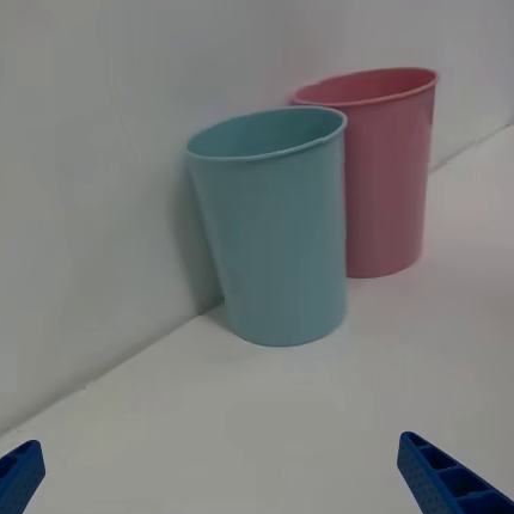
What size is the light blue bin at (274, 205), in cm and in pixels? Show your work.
Actual size: about 26.8 cm
Opposite edges: (267, 111), (267, 344)
Size in the image = 344 - 111 = 233 px
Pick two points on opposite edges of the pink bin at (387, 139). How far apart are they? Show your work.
Actual size: about 25.6 cm
Opposite edges: (359, 72), (419, 256)
Size in the image = sqrt((419 - 359)^2 + (256 - 72)^2) = 194 px
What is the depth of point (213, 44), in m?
0.502
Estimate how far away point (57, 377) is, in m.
0.534
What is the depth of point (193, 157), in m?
0.444
